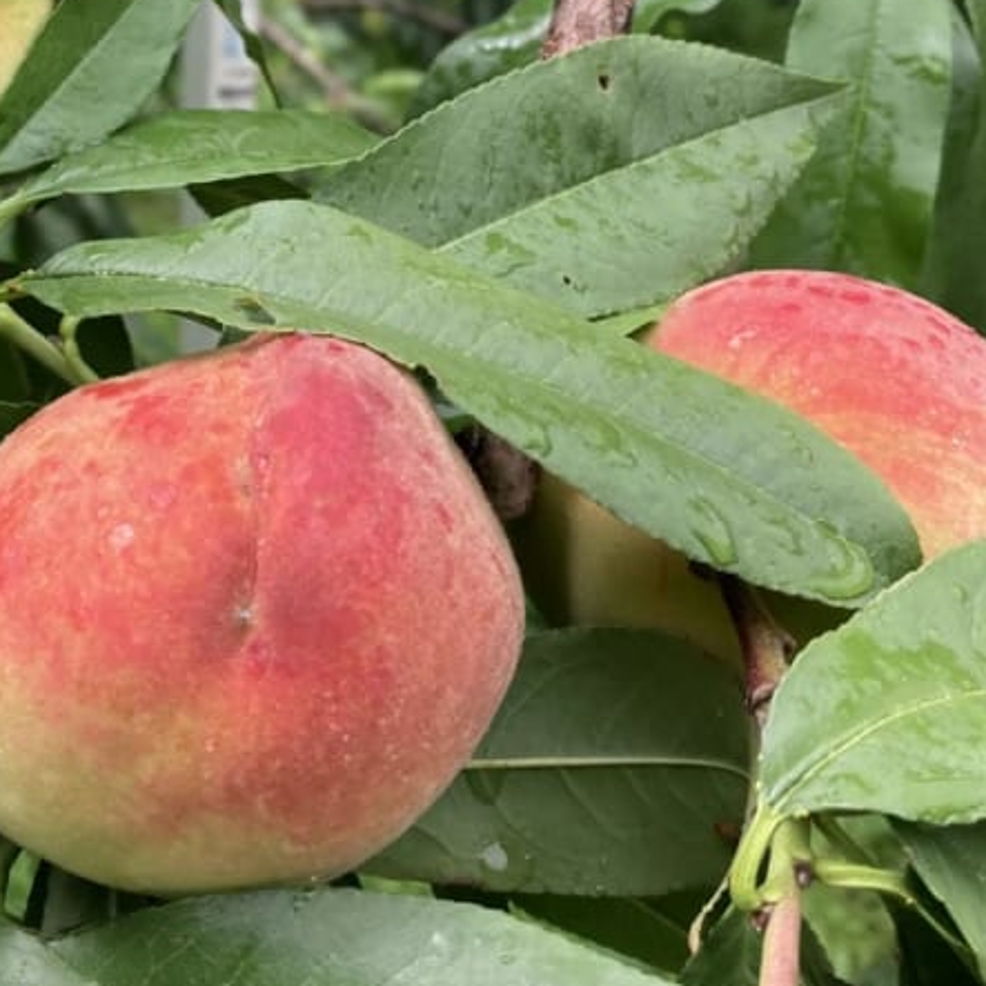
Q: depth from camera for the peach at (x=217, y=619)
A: About 38.1 centimetres from the camera.
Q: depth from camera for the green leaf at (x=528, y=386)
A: About 38.7 centimetres from the camera.
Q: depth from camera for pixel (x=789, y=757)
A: About 37.2 centimetres from the camera.
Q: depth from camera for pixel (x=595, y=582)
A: About 44.7 centimetres from the camera.
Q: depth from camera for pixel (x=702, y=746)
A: About 43.1 centimetres from the camera.
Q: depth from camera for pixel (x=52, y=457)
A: About 39.5 centimetres from the camera.
